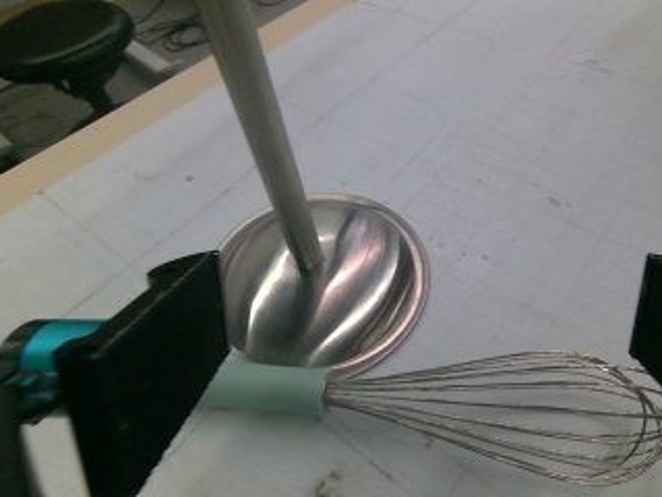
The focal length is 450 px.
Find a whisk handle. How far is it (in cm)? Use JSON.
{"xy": [251, 388], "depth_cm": 23.1}
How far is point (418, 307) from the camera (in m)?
0.27
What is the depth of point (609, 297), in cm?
27.3
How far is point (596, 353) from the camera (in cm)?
25.0
